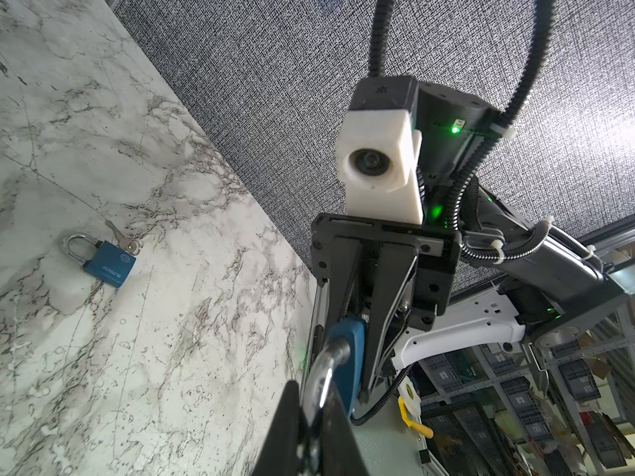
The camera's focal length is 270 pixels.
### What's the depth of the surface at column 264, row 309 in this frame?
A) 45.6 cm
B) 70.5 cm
A

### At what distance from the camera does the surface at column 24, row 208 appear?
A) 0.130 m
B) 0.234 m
B

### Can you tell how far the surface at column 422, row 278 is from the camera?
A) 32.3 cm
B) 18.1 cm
B

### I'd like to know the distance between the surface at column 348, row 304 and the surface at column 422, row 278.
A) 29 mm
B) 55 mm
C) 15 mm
B

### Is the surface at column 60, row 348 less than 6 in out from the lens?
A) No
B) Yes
A

